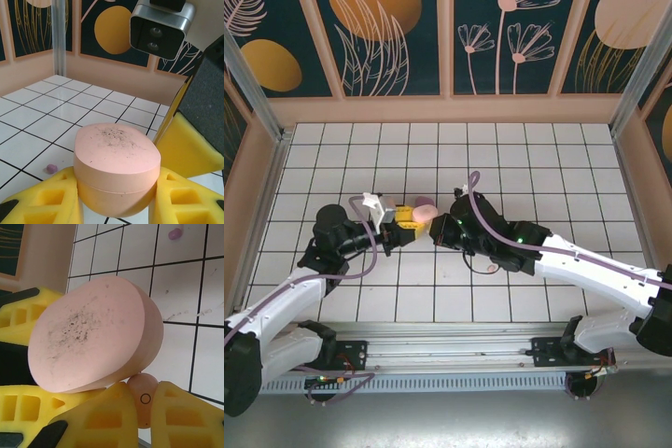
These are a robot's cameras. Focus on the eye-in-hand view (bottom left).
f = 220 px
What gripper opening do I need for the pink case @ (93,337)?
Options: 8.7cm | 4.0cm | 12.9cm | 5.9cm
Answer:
4.0cm
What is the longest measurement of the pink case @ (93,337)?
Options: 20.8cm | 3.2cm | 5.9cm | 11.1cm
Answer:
5.9cm
